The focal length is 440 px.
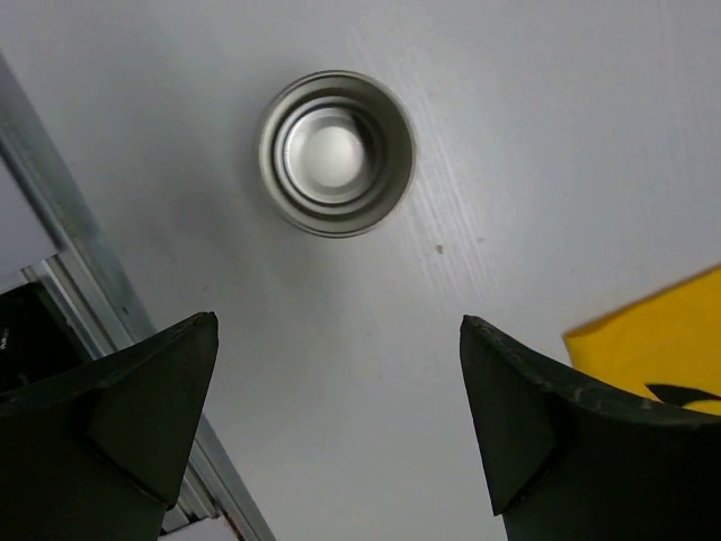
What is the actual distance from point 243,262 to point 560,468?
0.845 ft

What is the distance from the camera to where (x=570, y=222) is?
1.025 feet

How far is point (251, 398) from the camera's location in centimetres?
33.3

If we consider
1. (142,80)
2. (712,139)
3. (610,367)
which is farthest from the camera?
(610,367)

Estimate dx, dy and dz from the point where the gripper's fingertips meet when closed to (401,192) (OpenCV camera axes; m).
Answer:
(0.030, -0.058, 0.070)

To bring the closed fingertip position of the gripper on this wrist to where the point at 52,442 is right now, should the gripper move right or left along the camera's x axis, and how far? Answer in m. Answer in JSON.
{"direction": "left", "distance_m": 0.043}

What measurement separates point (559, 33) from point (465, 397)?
262mm

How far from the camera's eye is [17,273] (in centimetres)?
29.1

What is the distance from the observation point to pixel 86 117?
0.900 feet

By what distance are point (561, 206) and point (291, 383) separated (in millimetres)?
233

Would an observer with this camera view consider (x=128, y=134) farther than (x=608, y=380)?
No

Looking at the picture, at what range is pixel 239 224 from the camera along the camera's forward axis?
298mm

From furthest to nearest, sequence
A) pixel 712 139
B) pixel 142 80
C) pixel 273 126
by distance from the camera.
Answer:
pixel 712 139 > pixel 142 80 > pixel 273 126

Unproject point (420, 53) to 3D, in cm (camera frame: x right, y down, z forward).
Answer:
(4.3, -13.9, 27.7)

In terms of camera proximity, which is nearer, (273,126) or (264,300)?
(273,126)

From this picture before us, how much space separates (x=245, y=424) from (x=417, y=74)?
0.277 meters

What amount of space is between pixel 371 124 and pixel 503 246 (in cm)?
12.6

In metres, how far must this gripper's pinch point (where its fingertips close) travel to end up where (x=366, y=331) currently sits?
0.178

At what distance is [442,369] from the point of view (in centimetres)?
33.7

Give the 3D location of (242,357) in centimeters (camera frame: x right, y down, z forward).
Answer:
(-8.0, 6.1, 32.4)

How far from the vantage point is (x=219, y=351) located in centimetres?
32.1

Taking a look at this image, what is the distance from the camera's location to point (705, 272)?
12.97 inches

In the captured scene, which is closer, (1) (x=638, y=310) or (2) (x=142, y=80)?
(2) (x=142, y=80)

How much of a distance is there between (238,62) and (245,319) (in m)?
0.169

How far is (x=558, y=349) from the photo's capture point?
0.339 m

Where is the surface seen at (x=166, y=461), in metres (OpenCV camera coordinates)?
(-0.047, 0.047, 0.112)

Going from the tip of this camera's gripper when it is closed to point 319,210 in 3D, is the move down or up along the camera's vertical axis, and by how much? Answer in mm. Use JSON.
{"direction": "up", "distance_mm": 60}
